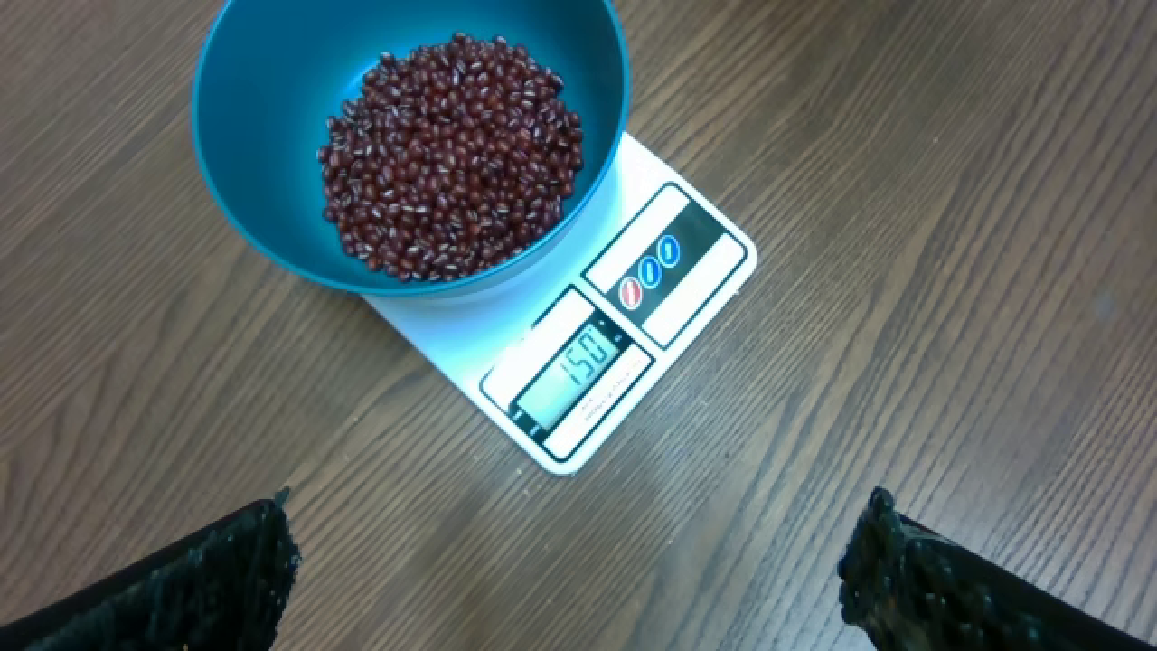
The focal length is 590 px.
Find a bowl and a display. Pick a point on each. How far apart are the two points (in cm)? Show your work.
Bowl: at (291, 51), depth ≈ 25.9 cm
Display: at (572, 371), depth ≈ 28.2 cm
Difference in the image plane ≈ 19.0 cm
Depth difference = 28.2 − 25.9 = 2.3 cm
Total distance = √(difference in the image plane² + depth difference²) = √(19.0² + 2.3²) = 19.1 cm
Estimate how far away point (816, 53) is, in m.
0.33
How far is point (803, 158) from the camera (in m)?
0.32
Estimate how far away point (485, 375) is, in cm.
28.0
